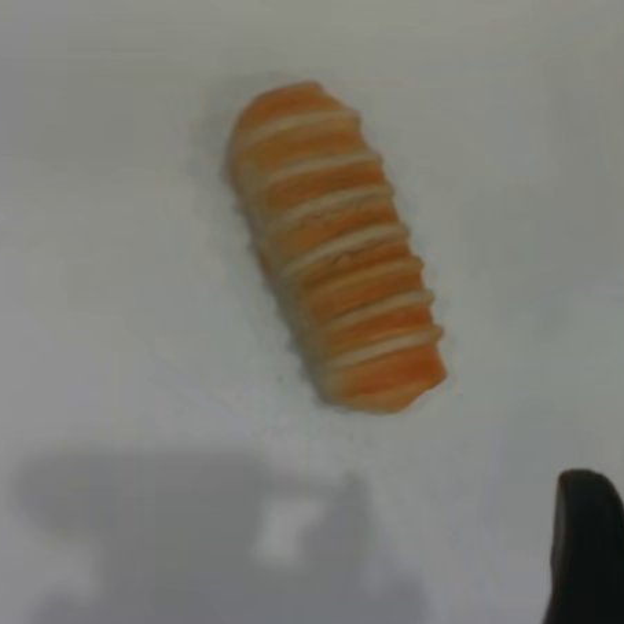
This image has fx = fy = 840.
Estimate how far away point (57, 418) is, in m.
0.306
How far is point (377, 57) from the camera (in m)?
0.363
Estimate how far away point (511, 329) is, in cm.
35.5
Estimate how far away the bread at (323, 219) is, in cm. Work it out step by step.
Physical size ≈ 12.0 cm
Edge pixels: (273, 90), (398, 410)
Size in the image = √((398 - 273)² + (410 - 90)²) = 344 px
Distance = focal length × physical size / size in the image = 840 × 12.0 / 344 = 29.3 cm
